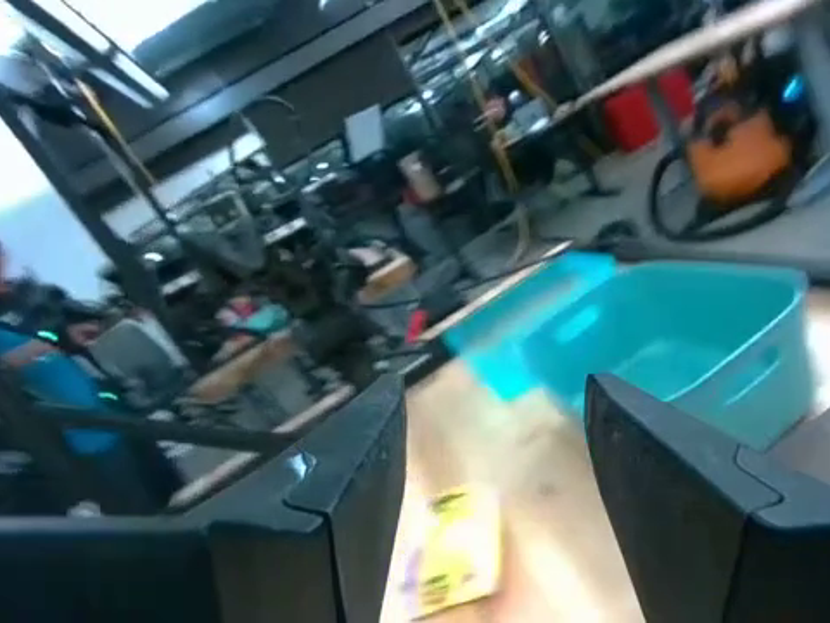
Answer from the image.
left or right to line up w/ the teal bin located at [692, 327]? Right
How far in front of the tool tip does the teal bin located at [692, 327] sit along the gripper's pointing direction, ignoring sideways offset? 0.332 metres
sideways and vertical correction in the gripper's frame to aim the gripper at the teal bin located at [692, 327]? 0.183 metres to the right / 0.121 metres down
